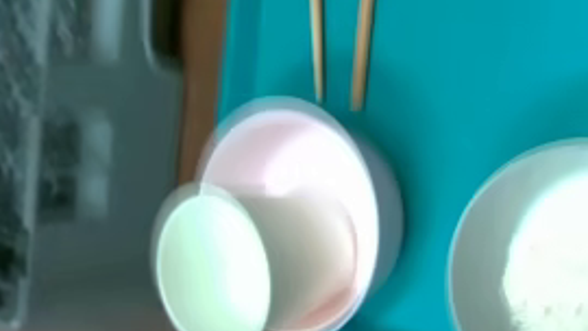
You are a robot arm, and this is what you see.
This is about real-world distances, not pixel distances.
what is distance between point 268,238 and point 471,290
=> 94 millimeters
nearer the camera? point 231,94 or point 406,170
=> point 406,170
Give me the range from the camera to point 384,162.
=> 368 millimeters
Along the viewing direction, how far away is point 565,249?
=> 310 millimeters
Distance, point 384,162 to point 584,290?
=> 116 millimeters
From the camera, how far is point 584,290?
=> 305 millimeters
